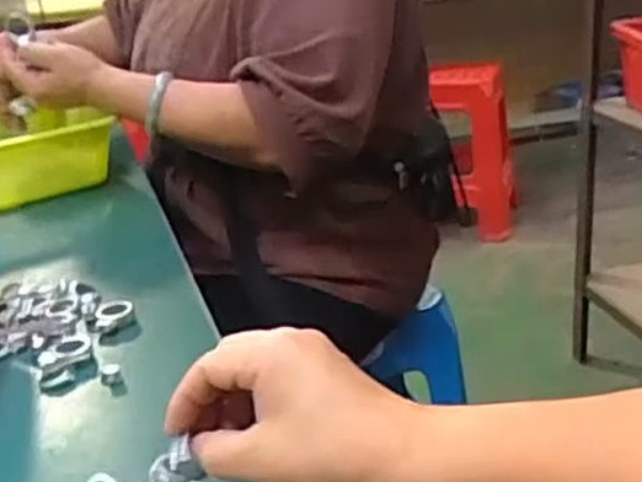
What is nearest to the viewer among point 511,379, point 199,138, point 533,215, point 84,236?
point 84,236

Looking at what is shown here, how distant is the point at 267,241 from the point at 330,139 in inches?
7.58

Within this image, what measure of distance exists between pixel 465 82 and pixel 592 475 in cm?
196.3

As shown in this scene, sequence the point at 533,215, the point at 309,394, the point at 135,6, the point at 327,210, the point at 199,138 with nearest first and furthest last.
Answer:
the point at 309,394 < the point at 199,138 < the point at 327,210 < the point at 135,6 < the point at 533,215

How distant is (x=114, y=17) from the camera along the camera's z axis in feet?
3.918

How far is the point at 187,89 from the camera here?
2.842ft

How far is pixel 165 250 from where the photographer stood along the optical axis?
756 mm

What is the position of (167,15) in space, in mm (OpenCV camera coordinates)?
(-186, -274, 1058)

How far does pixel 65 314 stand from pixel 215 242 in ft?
1.154

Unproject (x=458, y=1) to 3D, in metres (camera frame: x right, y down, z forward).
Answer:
(0.382, -0.662, 2.367)

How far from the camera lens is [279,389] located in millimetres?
358

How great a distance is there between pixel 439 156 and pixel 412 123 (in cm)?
7.6

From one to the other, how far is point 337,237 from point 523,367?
3.215 feet

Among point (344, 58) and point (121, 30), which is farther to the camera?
point (121, 30)

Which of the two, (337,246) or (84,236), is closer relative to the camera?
(84,236)

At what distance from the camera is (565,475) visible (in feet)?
1.074

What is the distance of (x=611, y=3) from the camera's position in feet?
7.223

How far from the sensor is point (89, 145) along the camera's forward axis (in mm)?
895

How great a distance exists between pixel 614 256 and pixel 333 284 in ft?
5.055

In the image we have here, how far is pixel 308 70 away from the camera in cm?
81.0

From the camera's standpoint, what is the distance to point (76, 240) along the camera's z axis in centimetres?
76.5

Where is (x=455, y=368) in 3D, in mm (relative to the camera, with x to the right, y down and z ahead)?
(190, 179, 1171)
